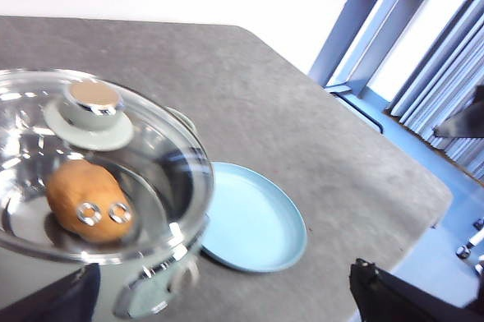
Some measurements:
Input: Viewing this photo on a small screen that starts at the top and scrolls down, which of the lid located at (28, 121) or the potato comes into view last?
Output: the potato
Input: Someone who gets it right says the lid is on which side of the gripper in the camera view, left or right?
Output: left
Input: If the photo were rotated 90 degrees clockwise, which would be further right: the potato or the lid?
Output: the lid
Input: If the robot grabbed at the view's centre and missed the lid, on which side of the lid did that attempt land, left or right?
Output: right
